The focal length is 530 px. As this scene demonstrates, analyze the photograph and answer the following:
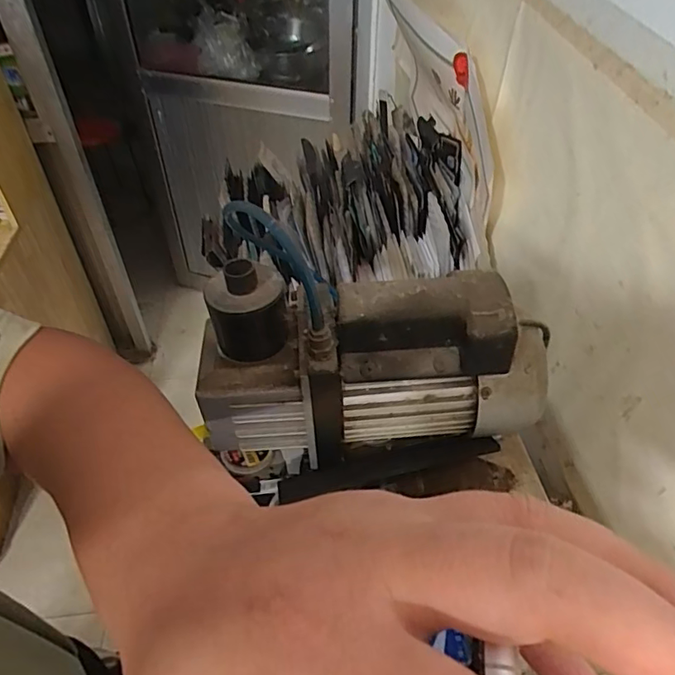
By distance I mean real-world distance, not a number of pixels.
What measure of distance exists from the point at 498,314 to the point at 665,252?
132mm

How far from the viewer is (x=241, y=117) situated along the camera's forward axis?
162.3 centimetres

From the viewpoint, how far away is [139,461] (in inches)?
8.16

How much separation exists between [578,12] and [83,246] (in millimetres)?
1480

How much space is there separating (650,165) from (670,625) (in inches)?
15.10

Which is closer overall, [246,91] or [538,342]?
[538,342]

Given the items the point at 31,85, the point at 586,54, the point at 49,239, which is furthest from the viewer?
the point at 49,239

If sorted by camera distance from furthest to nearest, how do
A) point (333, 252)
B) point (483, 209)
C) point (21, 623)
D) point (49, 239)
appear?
point (49, 239), point (333, 252), point (483, 209), point (21, 623)

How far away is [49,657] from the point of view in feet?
1.175

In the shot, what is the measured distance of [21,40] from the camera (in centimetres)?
120.9

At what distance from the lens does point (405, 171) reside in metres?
0.840

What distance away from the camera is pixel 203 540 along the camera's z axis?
0.525 feet

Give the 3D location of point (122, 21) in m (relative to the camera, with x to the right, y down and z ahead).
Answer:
(-0.643, -0.945, 1.585)

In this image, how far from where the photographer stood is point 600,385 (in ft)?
1.537

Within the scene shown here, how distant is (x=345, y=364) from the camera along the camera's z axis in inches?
15.59

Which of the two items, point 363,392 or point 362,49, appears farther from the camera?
point 362,49

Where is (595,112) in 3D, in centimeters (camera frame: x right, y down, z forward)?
(22.5, -19.6, 46.2)

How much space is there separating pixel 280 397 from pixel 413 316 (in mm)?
114

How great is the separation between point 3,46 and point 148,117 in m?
0.656

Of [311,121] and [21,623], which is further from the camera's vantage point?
[311,121]

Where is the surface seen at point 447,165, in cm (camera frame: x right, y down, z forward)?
(16.5, -25.7, 79.0)

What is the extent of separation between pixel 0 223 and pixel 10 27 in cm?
43.7

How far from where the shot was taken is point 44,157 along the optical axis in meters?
1.395
